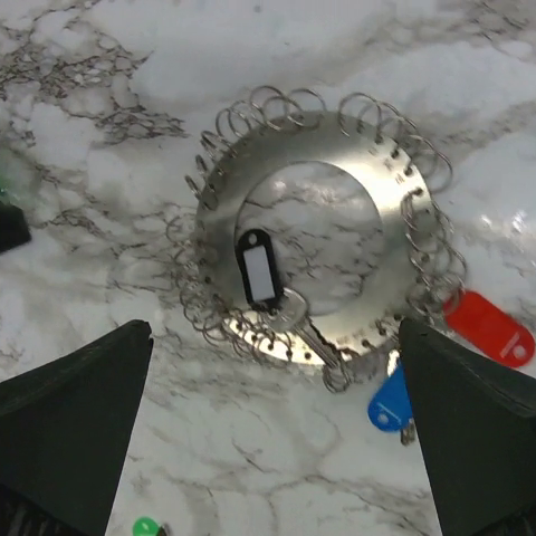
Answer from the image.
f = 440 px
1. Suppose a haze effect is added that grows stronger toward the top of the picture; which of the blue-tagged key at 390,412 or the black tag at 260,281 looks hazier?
the black tag
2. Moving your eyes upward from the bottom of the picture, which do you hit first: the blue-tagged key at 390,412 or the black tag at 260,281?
the blue-tagged key
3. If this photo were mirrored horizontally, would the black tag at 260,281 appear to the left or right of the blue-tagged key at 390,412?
right
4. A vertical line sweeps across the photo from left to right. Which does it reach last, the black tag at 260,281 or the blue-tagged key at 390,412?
the blue-tagged key
